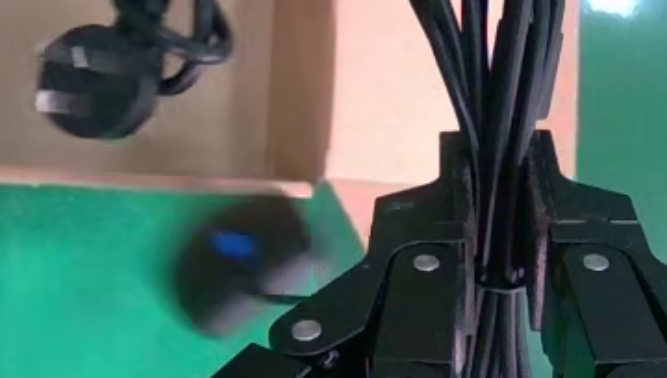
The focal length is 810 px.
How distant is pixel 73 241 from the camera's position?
0.384 metres

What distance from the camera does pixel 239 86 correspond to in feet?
1.363

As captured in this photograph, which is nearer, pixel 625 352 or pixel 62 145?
pixel 625 352

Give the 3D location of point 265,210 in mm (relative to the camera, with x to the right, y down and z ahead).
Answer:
(-33, 11, 422)

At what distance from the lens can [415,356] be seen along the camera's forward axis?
96 millimetres

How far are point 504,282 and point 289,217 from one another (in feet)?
0.945

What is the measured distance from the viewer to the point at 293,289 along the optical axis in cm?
42.8

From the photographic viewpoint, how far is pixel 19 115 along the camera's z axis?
37.3 cm

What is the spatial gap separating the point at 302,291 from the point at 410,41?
0.467ft

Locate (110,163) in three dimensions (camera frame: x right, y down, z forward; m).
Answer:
(-0.100, -0.012, 0.388)

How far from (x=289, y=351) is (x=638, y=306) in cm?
4.5

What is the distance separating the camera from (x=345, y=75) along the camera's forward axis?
39.4 cm

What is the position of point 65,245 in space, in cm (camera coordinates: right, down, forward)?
(-11.7, 2.5, 38.2)

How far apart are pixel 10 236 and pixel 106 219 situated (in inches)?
1.58

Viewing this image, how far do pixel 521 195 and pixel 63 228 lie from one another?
0.932ft

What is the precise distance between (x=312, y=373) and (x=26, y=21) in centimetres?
31.9

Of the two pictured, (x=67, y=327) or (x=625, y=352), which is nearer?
(x=625, y=352)

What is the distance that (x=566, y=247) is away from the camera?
117 mm

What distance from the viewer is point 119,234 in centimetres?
39.2

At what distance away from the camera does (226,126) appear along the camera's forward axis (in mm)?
413
